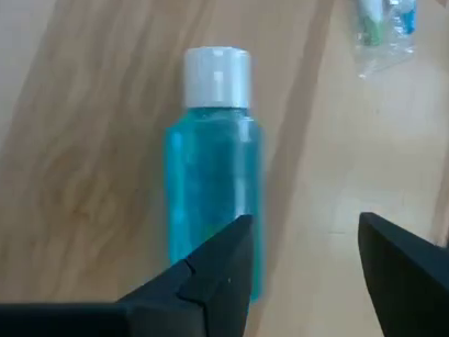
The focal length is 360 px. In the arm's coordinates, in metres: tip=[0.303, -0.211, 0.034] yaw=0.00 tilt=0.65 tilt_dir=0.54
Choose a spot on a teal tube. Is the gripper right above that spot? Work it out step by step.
Teal tube: at (212, 195)
Spot straight below the gripper: (245, 205)
Offset right in the picture ≈ -0.023 m
Offset up in the picture ≈ 0.008 m
Picture right, in the arm's axes = (cos(yaw), sin(yaw)) = (cos(0.00), sin(0.00)) = (1.000, 0.000)
Picture up, in the arm's axes = (-sin(yaw), cos(yaw)) = (0.000, 1.000)
Move = offset right × picture right + offset up × picture up = -0.023 × (1.000, 0.000) + 0.008 × (0.000, 1.000) = (-0.023, 0.008) m
Target = tip + move = (0.303, -0.211) + (-0.023, 0.008) = (0.280, -0.203) m
Length of the move = √((-0.023)² + 0.008²) = 0.024 m
Lined up (within 0.02 m)? 0.024 ≥ 0.02, so no
